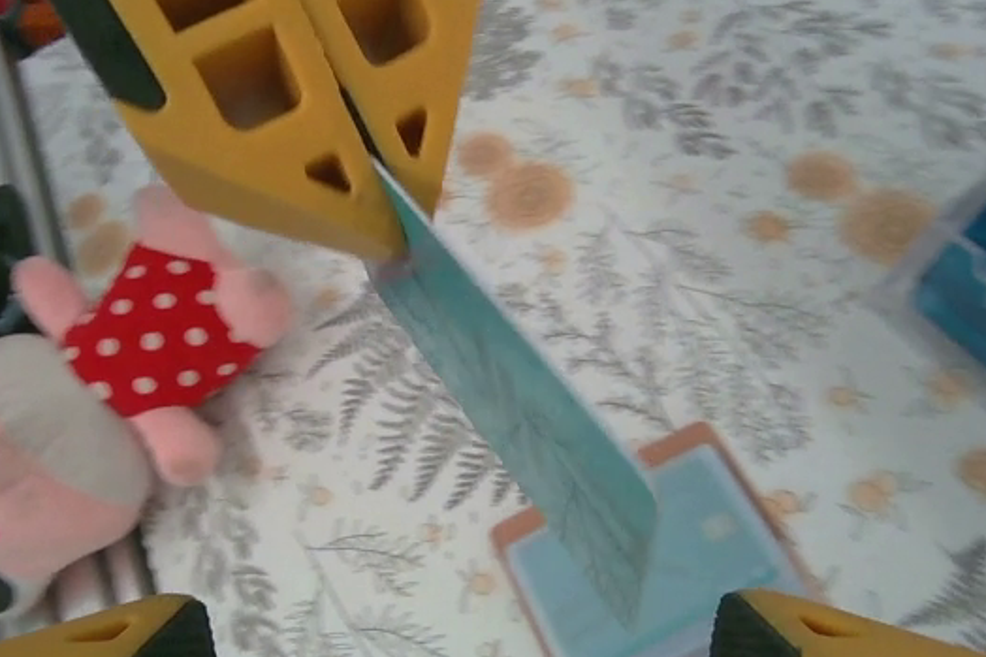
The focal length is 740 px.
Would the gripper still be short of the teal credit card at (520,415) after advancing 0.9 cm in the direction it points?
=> yes
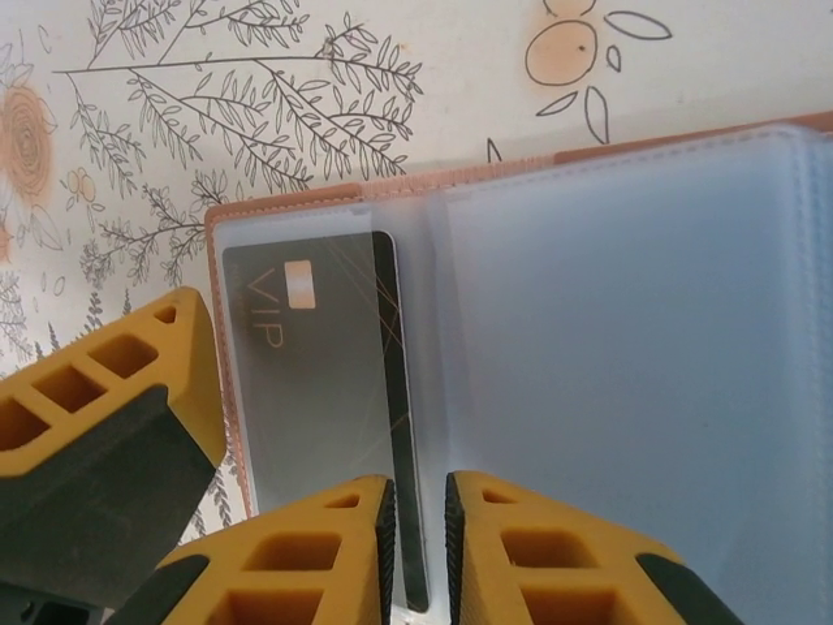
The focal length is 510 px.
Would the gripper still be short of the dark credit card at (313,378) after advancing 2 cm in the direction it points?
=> yes
